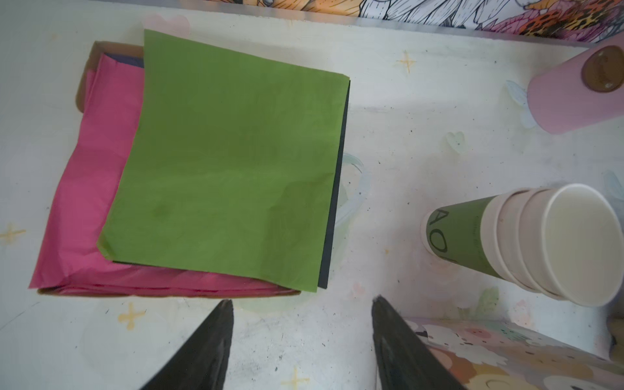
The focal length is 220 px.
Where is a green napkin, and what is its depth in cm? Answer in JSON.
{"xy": [224, 197], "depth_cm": 20.9}
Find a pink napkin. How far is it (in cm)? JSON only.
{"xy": [72, 268], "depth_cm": 18.1}
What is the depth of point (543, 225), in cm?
16.3
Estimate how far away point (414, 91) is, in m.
0.333
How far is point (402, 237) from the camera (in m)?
0.295
